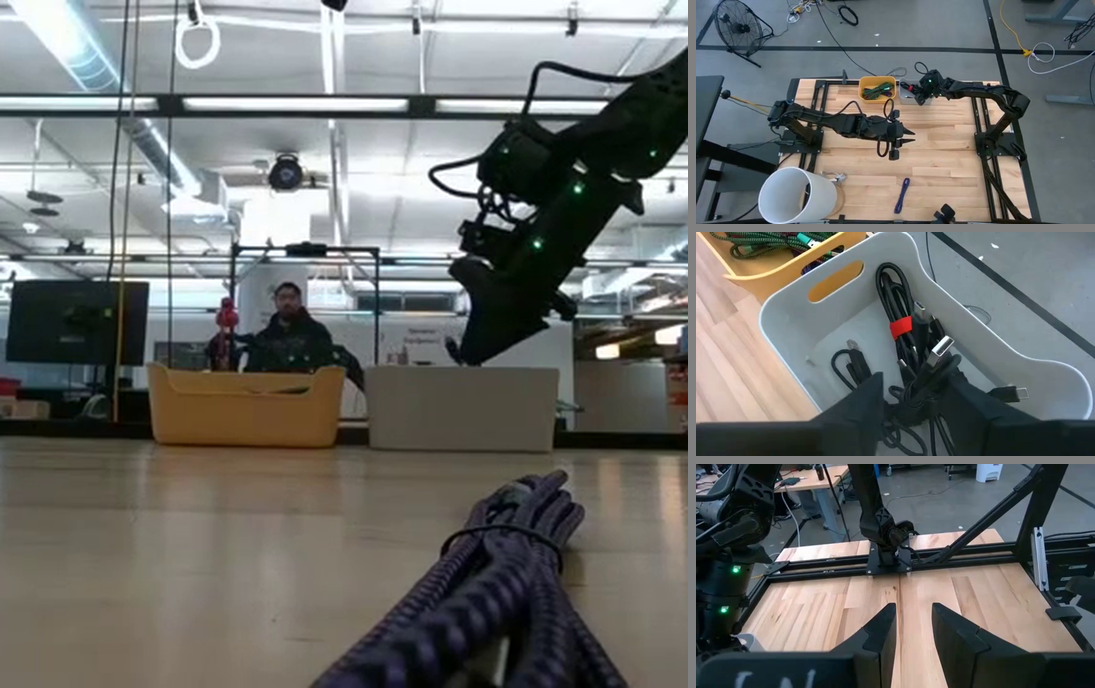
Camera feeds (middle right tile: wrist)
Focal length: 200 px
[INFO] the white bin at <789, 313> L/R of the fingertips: left
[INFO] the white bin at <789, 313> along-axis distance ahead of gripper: 62 millimeters
